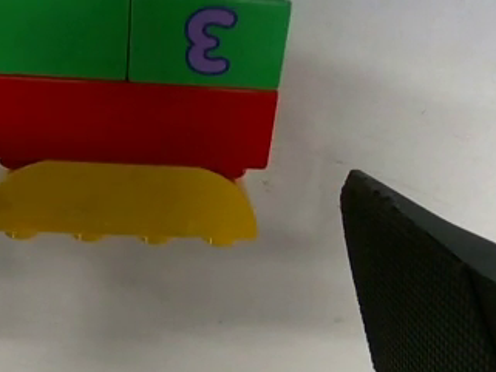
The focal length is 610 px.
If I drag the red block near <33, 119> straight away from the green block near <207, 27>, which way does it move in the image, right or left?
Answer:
left
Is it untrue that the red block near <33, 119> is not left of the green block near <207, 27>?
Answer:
yes
